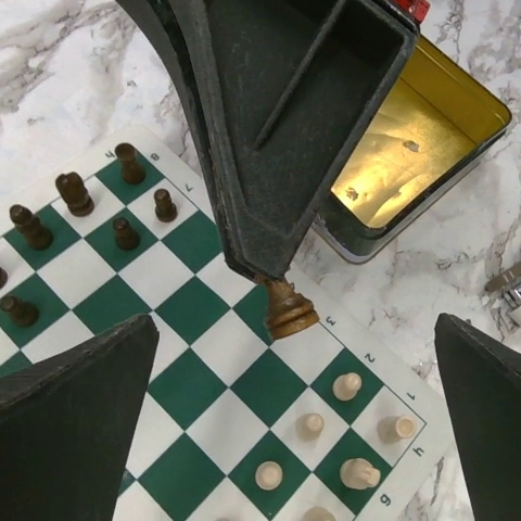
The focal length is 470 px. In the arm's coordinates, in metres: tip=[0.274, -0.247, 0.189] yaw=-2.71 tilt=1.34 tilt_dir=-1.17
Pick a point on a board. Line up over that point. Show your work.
Board: pixel (237, 384)
Where the gripper would land: (294, 325)
Offset right in the image ≈ -0.023 m
Offset up in the image ≈ 0.018 m (as if seen from straight overhead; perspective puts the point's pixel below the landing spot)
Image right, in the arm's axes = (cos(yaw), sin(yaw)) = (cos(-2.71), sin(-2.71)) = (-0.908, -0.418)
Image up, in the arm's axes = (-sin(yaw), cos(yaw)) = (0.418, -0.908)
Move = offset right × image right + offset up × image up = -0.023 × (-0.908, -0.418) + 0.018 × (0.418, -0.908) = (0.028, -0.007) m
New position = tip + move = (0.274, -0.247) + (0.028, -0.007) = (0.302, -0.254) m
Distance to move = √(0.028² + (-0.007)²) = 0.029 m
Lined up already (within 0.02 m)? 0.029 ≥ 0.02, so no
